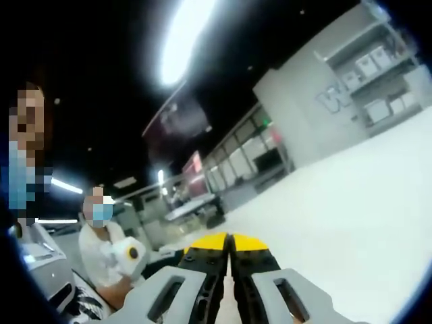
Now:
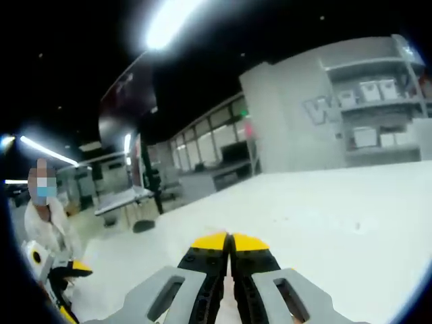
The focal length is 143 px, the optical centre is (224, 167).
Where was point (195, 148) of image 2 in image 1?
[228, 166]
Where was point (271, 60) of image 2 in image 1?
[275, 66]
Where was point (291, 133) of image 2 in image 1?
[314, 129]
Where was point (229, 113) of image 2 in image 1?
[252, 126]
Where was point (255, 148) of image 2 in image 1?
[286, 151]
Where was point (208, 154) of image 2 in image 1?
[242, 169]
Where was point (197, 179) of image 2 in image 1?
[240, 191]
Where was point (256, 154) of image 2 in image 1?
[288, 156]
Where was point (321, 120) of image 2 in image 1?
[336, 108]
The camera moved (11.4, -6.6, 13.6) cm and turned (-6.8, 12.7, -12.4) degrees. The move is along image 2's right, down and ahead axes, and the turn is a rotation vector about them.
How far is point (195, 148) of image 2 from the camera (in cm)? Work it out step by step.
In image 1: (228, 166)
Lens distortion: small
Without the rotation = (228, 166) rotated by (6.8, -12.7, 12.4) degrees = (198, 146)
Disparity in x = 198 - 195 = 3 px, too small to triangulate
Estimated depth ≈ 507.1 cm
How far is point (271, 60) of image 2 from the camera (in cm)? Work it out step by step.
In image 1: (275, 66)
Lens distortion: too large to triangulate
Estimated depth ≈ 254.6 cm
